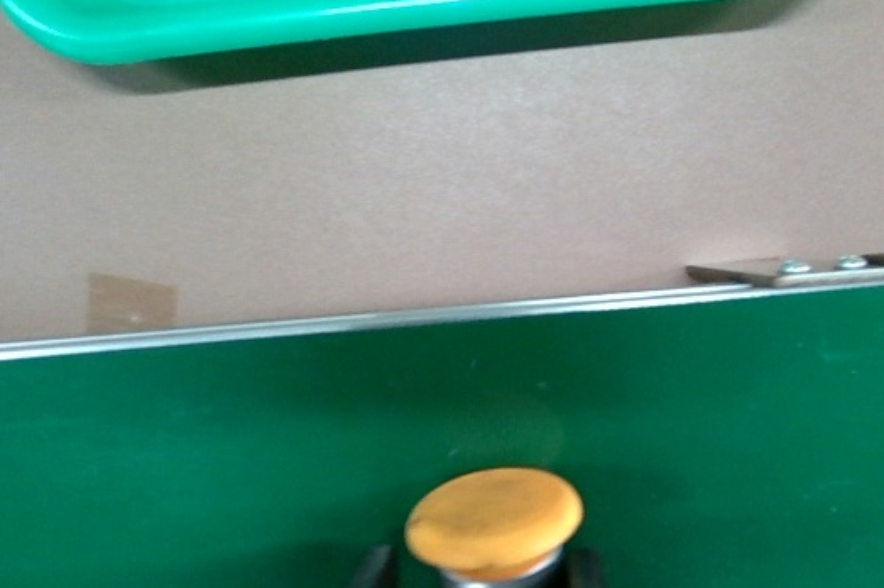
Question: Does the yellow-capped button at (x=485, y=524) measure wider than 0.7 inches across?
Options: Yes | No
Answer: Yes

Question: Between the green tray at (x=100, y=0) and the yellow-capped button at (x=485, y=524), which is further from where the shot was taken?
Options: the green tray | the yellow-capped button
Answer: the green tray

